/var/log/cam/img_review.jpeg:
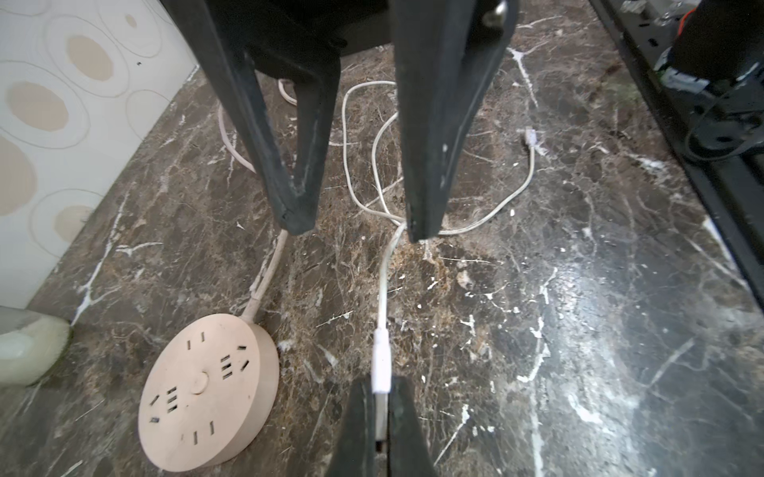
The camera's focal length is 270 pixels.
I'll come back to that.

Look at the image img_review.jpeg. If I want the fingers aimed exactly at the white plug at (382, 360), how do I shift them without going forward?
0.001m right, 0.012m up

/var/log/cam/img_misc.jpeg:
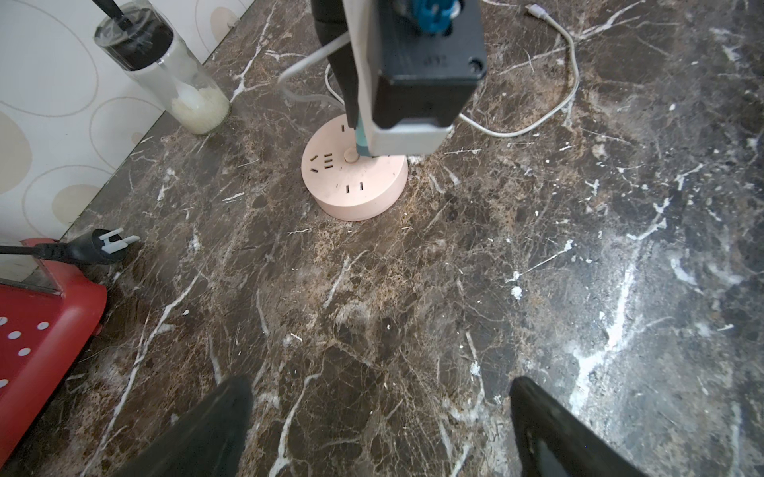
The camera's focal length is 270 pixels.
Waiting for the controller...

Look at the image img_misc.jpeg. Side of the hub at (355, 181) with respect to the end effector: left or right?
left

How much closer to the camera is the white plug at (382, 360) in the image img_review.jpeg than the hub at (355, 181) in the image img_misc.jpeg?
0.149m

